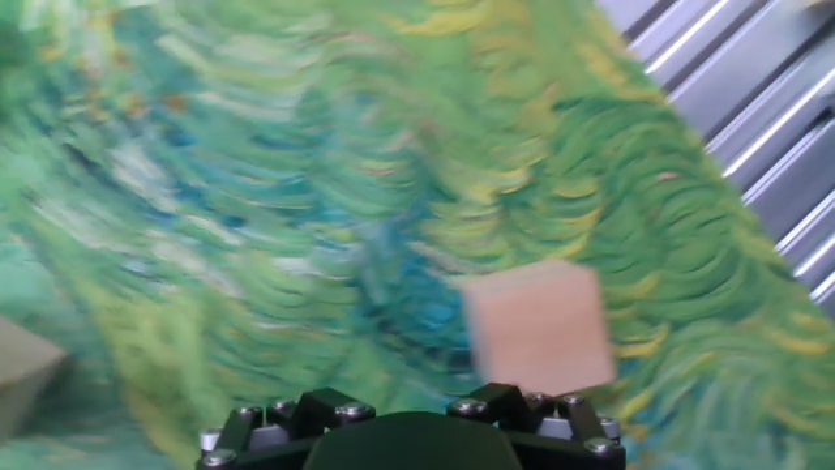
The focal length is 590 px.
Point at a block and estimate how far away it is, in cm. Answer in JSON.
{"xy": [531, 304], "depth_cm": 29.4}
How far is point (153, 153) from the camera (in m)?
0.328
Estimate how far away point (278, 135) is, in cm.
33.4
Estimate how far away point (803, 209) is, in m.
0.370
